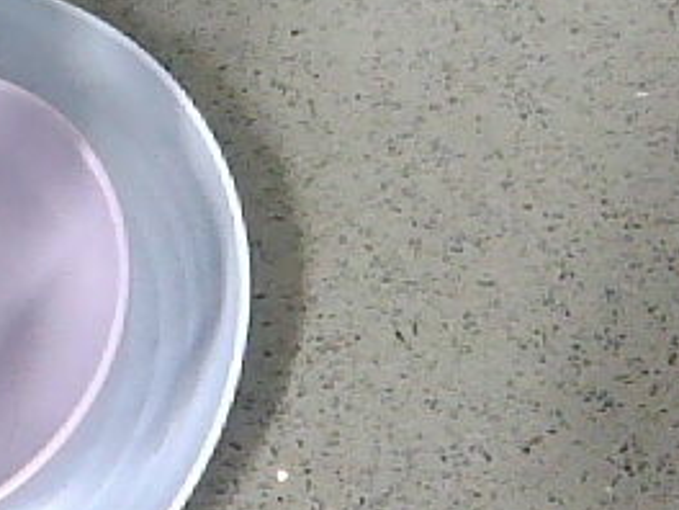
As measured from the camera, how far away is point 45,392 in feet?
1.16

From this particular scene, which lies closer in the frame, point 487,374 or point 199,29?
point 487,374

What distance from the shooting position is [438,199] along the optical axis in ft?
1.28

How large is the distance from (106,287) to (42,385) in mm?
41

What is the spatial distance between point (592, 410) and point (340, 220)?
9.5 centimetres

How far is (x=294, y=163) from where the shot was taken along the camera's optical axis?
0.40 m

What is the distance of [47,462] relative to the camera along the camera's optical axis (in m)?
0.30

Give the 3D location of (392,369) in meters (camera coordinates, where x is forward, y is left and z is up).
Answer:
(0.368, -0.016, -0.033)

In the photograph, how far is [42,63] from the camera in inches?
15.63

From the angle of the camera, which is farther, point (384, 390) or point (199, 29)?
point (199, 29)

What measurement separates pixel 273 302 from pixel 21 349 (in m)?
0.07

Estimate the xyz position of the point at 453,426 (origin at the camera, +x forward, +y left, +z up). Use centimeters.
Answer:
(35.9, -3.3, -4.9)

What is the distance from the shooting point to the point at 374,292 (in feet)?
1.25

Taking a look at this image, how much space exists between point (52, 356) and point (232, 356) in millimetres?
54

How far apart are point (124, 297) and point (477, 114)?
5.53 inches

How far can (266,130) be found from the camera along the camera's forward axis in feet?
1.33

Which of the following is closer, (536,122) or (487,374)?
(487,374)

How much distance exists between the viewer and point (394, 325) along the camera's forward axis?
0.37 meters

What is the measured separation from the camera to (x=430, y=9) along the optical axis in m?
0.42

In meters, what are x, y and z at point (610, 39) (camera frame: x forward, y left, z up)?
(0.411, -0.086, 0.068)
